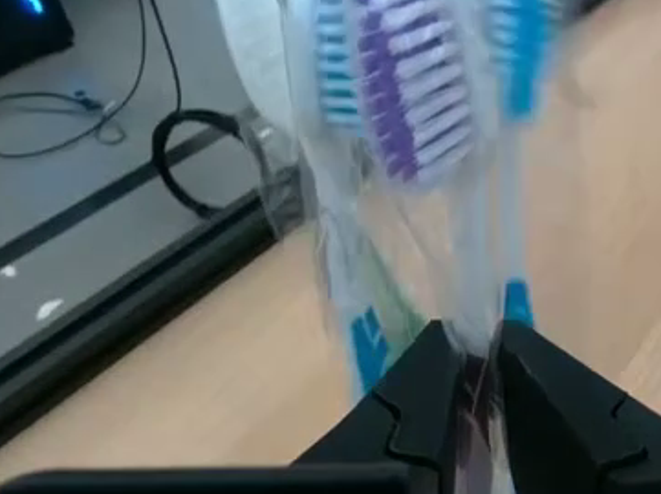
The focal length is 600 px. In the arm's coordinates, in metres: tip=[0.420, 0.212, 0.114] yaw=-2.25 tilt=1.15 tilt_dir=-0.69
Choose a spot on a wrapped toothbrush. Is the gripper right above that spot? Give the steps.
Wrapped toothbrush: pixel (414, 105)
Spot straight below the gripper: (475, 341)
Gap right in the image ≈ -0.012 m
Gap up in the image ≈ 0.018 m
Image right, in the arm's axes = (cos(yaw), sin(yaw)) = (cos(-2.25), sin(-2.25)) = (-0.628, -0.778)
Image up, in the arm's axes = (-sin(yaw), cos(yaw)) = (0.778, -0.628)
Move = gap right × image right + gap up × image up = -0.012 × (-0.628, -0.778) + 0.018 × (0.778, -0.628) = (0.022, -0.002) m
New position = tip + move = (0.420, 0.212) + (0.022, -0.002) = (0.442, 0.210) m
Distance to move = √(0.022² + (-0.002)²) = 0.022 m
Lined up (within 0.02 m)? 0.022 ≥ 0.02, so no
